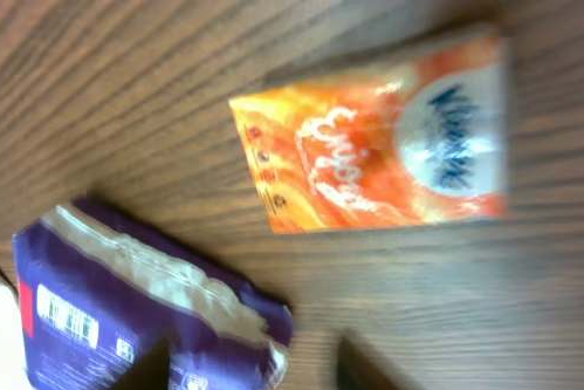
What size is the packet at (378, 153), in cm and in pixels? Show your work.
Actual size ≈ 7.3 cm
Edge pixels: (257, 189), (502, 117)
Apparent size = √((502 - 257)² + (189 - 117)²) = 255 px
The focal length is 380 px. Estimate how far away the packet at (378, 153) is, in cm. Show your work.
Distance from the camera = focal length × actual size / apparent size = 380 × 7.3 / 255 = 10.9 cm
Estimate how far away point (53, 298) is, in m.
0.179
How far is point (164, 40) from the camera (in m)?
0.149
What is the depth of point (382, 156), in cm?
11.1
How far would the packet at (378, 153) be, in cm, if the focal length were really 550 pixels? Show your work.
Distance from the camera = focal length × actual size / apparent size = 550 × 7.3 / 255 = 15.7 cm
